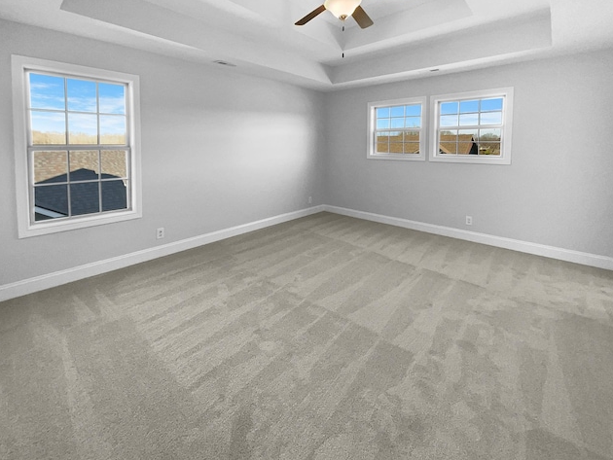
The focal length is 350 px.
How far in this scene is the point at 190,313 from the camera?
298 cm

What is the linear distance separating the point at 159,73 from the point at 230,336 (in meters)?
3.31

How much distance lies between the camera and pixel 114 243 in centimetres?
401

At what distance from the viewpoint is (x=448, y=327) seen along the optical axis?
9.14 ft

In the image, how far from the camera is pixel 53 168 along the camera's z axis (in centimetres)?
462

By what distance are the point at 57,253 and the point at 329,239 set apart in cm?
335

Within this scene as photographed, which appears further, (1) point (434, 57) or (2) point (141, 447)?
(1) point (434, 57)

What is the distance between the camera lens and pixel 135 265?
416 cm

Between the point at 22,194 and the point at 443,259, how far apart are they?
4631 millimetres

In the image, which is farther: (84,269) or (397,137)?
(397,137)

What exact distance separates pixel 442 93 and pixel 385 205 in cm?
202

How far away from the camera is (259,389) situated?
6.78ft

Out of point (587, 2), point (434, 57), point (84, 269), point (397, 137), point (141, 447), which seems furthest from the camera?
point (397, 137)

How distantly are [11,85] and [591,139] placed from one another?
20.0ft

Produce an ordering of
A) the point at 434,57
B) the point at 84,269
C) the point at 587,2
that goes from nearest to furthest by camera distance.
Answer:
the point at 587,2 < the point at 84,269 < the point at 434,57

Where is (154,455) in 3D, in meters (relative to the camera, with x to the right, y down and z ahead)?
(-0.70, 1.04, 1.60)

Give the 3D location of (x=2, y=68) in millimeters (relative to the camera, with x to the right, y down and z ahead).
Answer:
(-2662, -1414, 3028)

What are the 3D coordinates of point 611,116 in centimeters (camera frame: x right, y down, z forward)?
(349, -130, 395)

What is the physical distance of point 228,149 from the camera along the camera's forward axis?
517cm

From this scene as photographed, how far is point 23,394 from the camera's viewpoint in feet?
6.53

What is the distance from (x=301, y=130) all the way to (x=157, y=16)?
130 inches

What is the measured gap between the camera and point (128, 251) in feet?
13.6

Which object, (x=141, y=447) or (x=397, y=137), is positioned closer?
(x=141, y=447)
